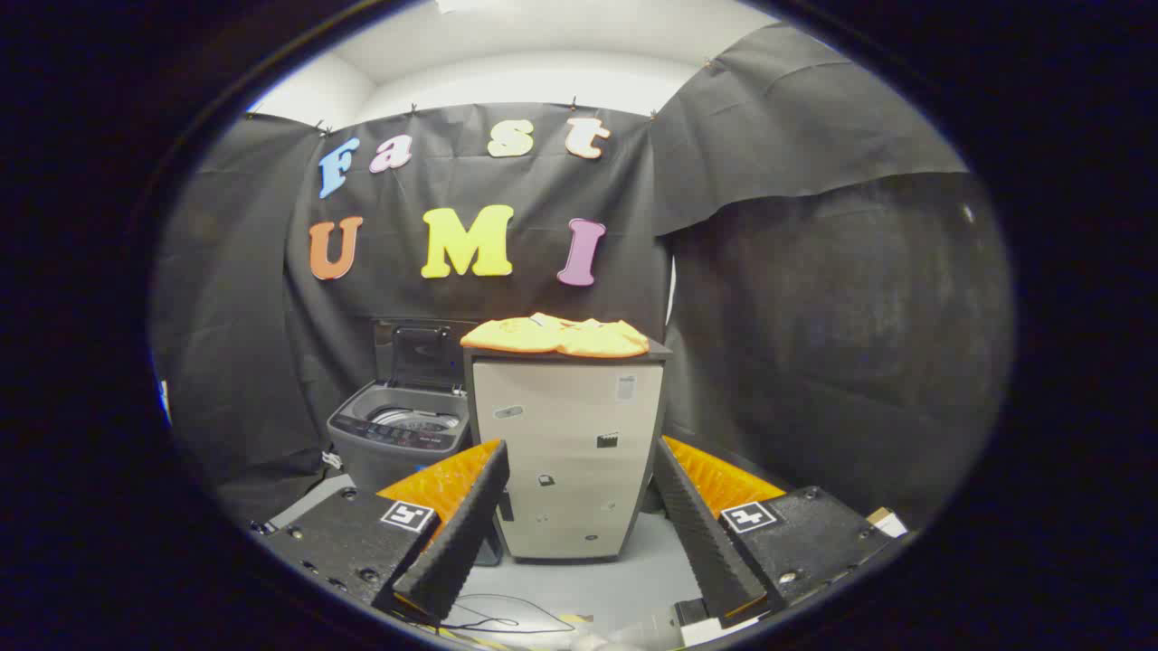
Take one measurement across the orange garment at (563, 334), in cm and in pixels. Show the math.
Actual size ≈ 33.5 cm
Opposite edges: (475, 328), (647, 341)
Size in pixels = sqrt((647 - 475)^2 + (341 - 328)^2) = 172 px
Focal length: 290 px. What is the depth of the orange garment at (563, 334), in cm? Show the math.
Distance = focal length * actual size / size in pixels = 290 * 33.5 / 172 = 56.5 cm
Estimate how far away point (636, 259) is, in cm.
107.5
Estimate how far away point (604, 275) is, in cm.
114.1
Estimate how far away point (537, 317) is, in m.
0.705
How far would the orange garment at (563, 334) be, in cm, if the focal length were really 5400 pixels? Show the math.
Distance = focal length * actual size / size in pixels = 5400 * 33.5 / 172 = 1051.7 cm
